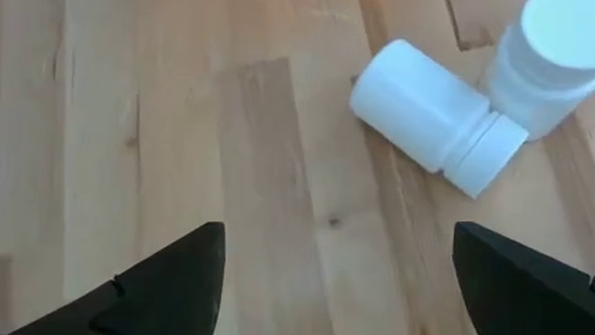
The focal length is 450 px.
**Question:** Would you say the point at x=40, y=287 sits under 0.57m away from the camera?
**Answer:** yep

**Question:** How far into the scene is the point at x=525, y=49, counting from the camera? Tell me briefly.
**Answer:** The point at x=525, y=49 appears at a camera distance of 0.156m.

**Question:** Distance of the point at x=518, y=31 from the lens? Tell me briefly.
**Answer:** Measured from the camera, the point at x=518, y=31 is 0.157m away.

**Question:** In this photo, does the point at x=134, y=122 lie less than 0.4m from the point the shot was taken from?
**Answer:** yep

**Question:** distance from camera to the point at x=400, y=212? Tell me briefly.
**Answer:** From the viewpoint of this photo, the point at x=400, y=212 is 0.213m away.

**Question:** Could you estimate how far the point at x=291, y=276 is from the camera? Tell me briefly.
**Answer:** The distance between the lens and the point at x=291, y=276 is 0.214m.

**Question:** From where this photo was taken, how far away is the point at x=408, y=187? Tell me briefly.
**Answer:** The camera is separated from the point at x=408, y=187 by 0.215m.

